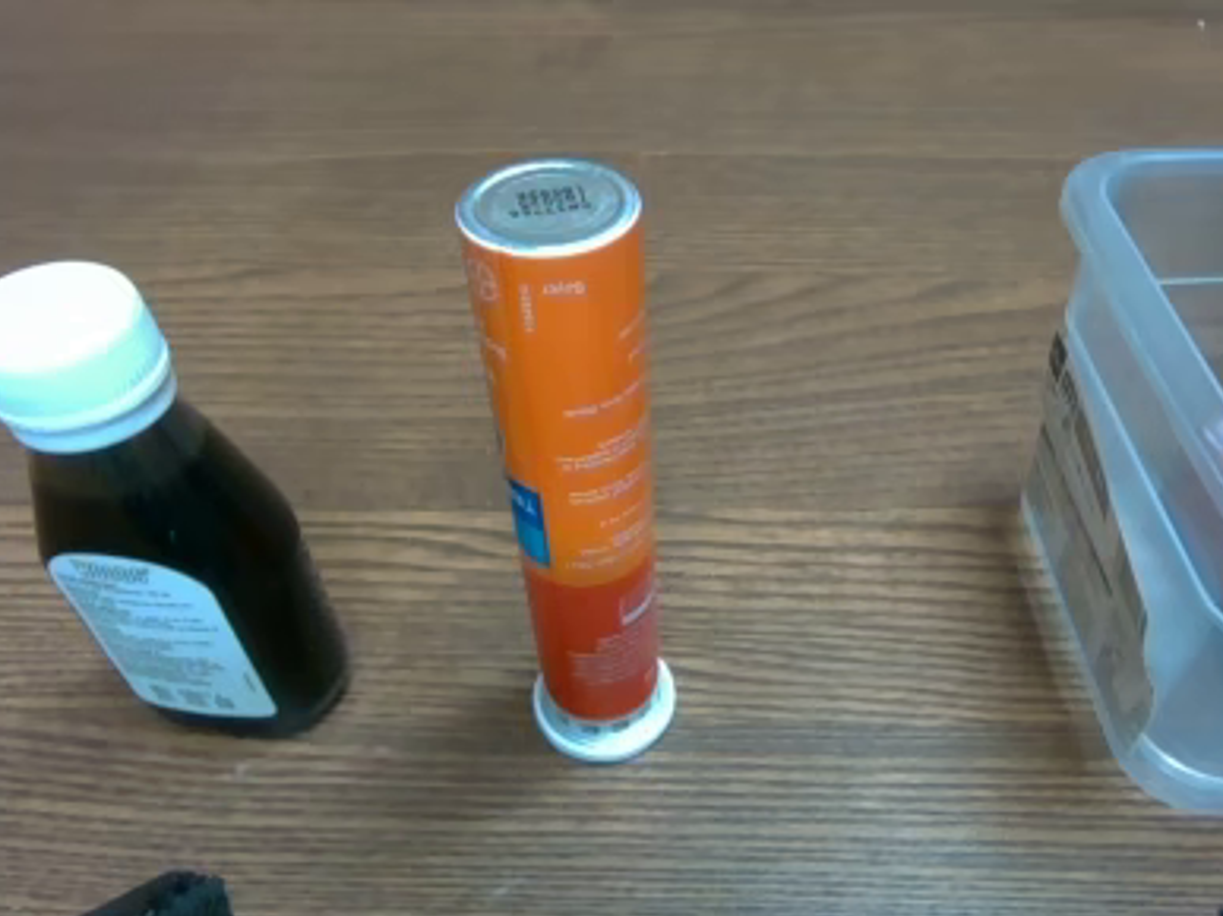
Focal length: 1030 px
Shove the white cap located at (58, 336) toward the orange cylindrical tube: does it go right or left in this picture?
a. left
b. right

b.

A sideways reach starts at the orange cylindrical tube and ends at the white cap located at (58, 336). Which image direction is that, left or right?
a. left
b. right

a.

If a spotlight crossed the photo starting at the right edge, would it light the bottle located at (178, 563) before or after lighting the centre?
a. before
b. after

b.

